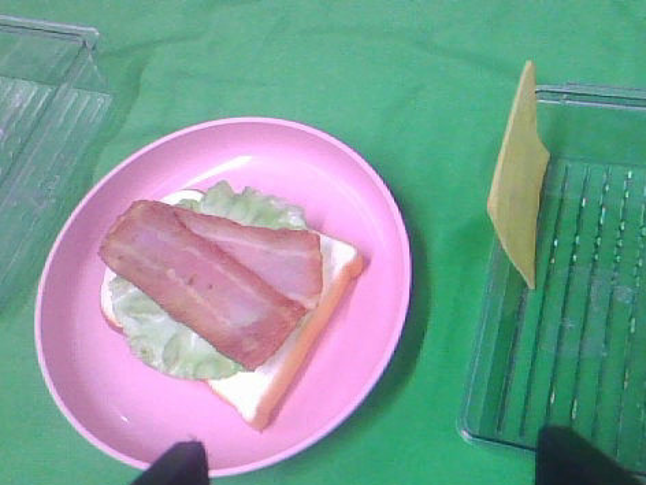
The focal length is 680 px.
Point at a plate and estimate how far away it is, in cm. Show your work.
Pixel: (132, 410)
Endpoints: (42, 274), (404, 316)
Size in pixels = sqrt((404 - 42)^2 + (316 - 274)^2) = 364 px
Physical size ≈ 20.7 cm
Depth = focal length * physical size / size in pixels = 680 * 20.7 / 364 = 38.7 cm
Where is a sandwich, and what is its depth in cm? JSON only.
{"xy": [222, 288], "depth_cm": 36.6}
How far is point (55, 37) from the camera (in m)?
0.454
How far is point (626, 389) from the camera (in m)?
0.340
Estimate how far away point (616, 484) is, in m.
0.095
